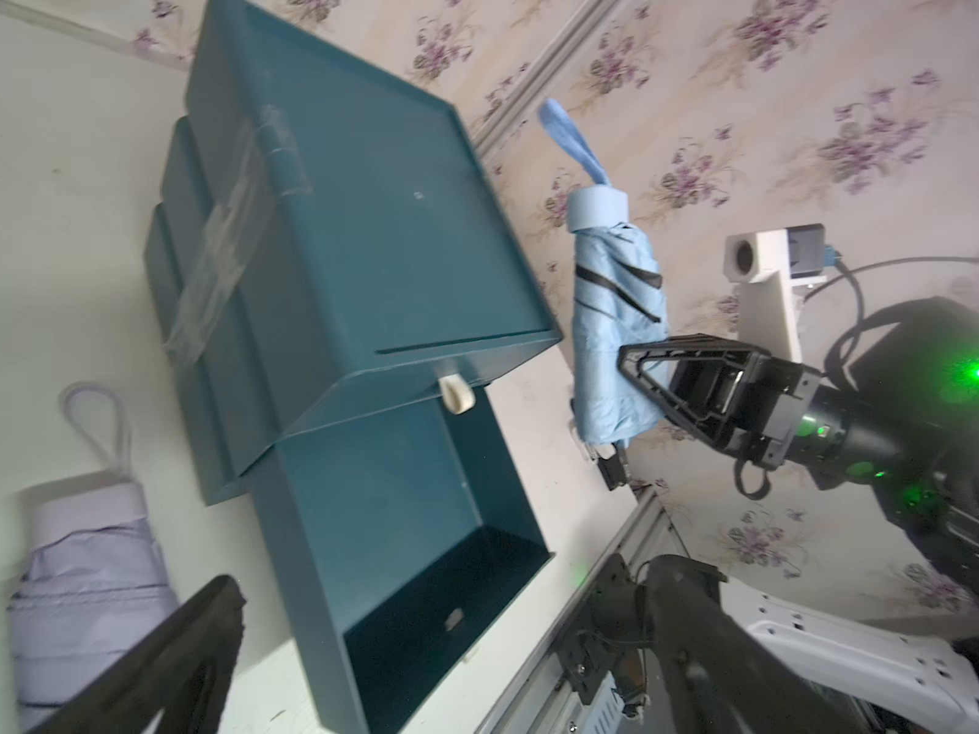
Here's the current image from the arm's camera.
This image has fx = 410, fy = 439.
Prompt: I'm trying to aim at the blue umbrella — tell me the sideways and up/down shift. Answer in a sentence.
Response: Along its own axes, the gripper should go toward the blue umbrella by 4.2 inches right and 0.0 inches up.

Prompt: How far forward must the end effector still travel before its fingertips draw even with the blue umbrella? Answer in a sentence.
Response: The approach-axis offset between the TCP and the blue umbrella is 7.7 inches.

